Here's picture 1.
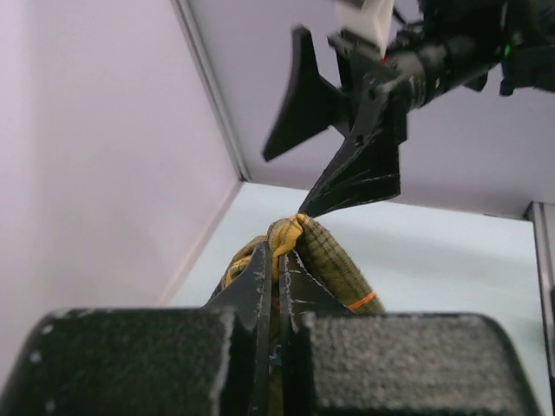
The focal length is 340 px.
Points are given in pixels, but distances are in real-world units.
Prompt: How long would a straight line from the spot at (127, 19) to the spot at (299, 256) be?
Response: 61.7 cm

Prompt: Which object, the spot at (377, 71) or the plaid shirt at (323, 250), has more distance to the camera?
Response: the spot at (377, 71)

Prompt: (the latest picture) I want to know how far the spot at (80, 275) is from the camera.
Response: 55.7 cm

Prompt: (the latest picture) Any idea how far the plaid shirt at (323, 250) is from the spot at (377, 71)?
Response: 14.5 cm

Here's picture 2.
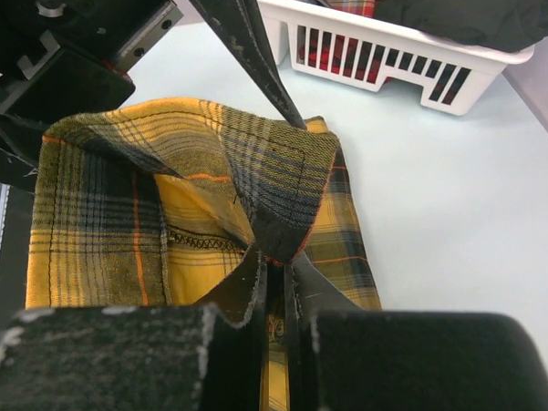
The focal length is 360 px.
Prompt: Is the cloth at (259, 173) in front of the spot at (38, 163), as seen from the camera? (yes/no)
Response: yes

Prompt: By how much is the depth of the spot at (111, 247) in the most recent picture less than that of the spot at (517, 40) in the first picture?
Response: 9.3 cm

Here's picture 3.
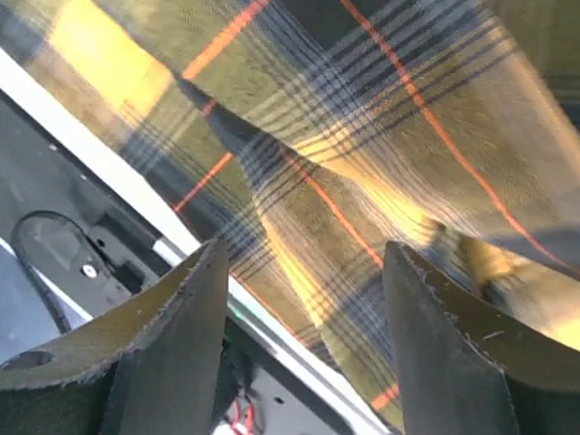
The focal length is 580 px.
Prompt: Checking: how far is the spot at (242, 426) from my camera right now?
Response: 39.8 cm

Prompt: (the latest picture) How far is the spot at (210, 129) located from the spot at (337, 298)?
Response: 9.7 cm

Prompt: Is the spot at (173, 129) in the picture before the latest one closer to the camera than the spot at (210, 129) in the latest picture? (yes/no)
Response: yes

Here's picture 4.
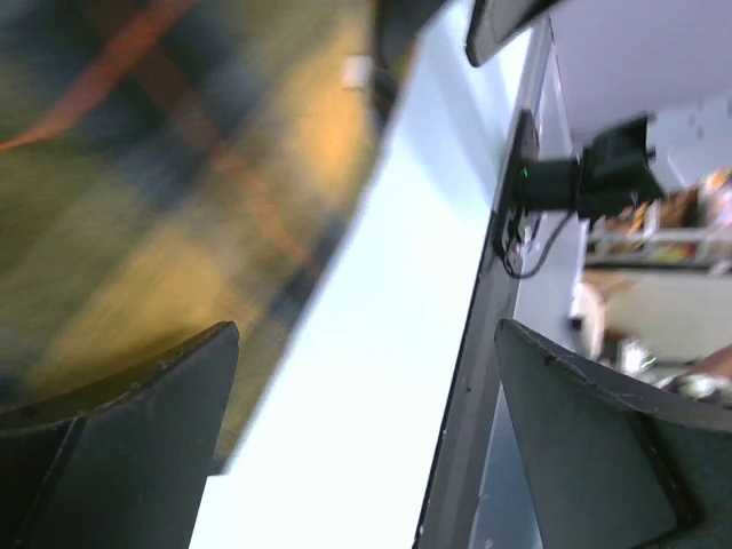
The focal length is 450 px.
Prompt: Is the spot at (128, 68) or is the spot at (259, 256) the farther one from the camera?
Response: the spot at (259, 256)

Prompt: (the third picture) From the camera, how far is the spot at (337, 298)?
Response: 26.1 cm

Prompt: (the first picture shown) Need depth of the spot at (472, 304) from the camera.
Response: 62.4 cm

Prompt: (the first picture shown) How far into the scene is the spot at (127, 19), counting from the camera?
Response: 56.8 cm

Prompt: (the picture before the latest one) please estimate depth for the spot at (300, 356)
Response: 33.7 cm

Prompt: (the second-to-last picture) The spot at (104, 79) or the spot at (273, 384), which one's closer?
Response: the spot at (104, 79)

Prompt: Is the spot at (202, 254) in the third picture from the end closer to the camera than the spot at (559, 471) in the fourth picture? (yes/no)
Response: no

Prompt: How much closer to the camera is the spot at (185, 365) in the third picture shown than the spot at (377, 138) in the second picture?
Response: 45.7 cm

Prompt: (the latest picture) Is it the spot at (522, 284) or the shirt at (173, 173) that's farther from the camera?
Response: the spot at (522, 284)

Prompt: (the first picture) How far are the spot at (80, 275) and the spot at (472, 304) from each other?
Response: 69.5 cm

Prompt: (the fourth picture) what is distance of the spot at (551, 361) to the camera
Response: 10.4 cm

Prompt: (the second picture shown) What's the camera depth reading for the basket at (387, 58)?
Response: 51.5 cm

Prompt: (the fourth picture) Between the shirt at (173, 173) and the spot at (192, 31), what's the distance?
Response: 4.6 cm

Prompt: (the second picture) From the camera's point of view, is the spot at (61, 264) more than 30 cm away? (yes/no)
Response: no

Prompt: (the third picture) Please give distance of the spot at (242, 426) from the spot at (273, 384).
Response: 6.3 cm

